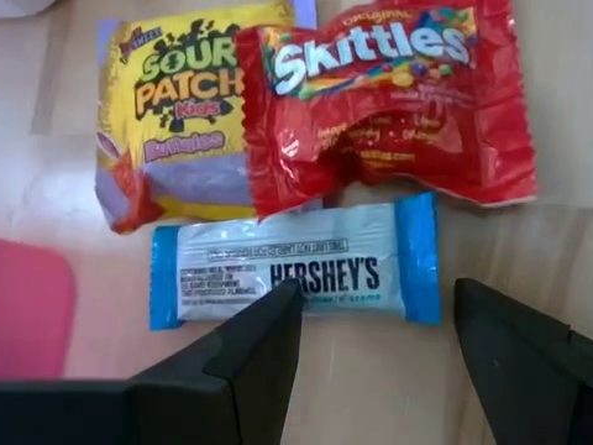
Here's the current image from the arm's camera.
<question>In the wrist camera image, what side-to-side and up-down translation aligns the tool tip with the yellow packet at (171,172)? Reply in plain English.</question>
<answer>Translate 6.2 cm left and 3.0 cm up.</answer>
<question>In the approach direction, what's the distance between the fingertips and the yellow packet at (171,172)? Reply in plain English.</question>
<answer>It's 2.1 cm.</answer>
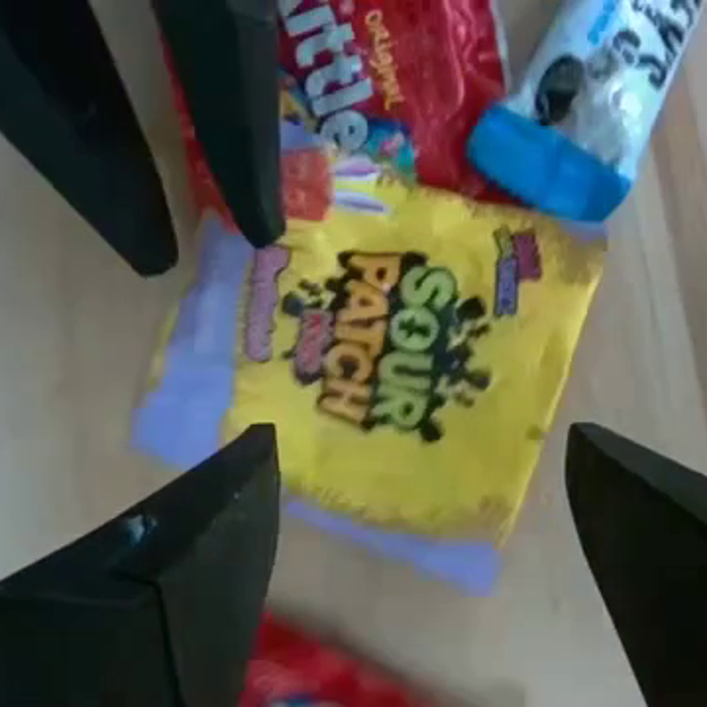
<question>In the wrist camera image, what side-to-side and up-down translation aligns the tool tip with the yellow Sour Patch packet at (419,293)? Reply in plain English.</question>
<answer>Translate 0.3 cm left and 2.2 cm up.</answer>
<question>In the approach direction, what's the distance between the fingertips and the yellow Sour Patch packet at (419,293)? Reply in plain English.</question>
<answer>It's 2.4 cm.</answer>
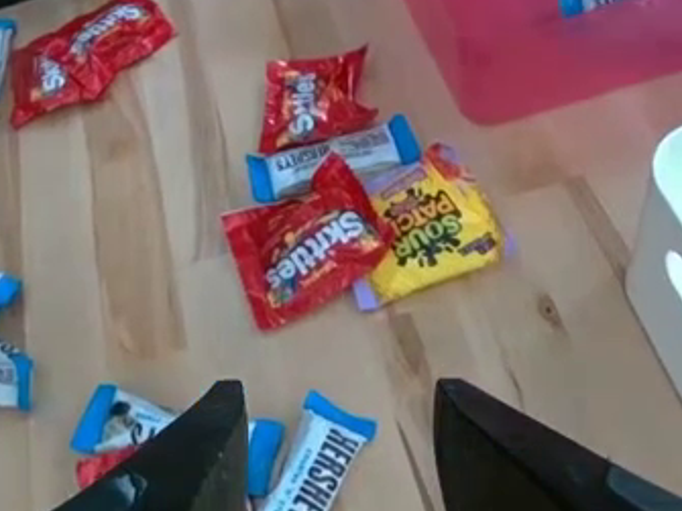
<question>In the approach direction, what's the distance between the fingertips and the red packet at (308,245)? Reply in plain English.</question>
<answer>It's 22.2 cm.</answer>
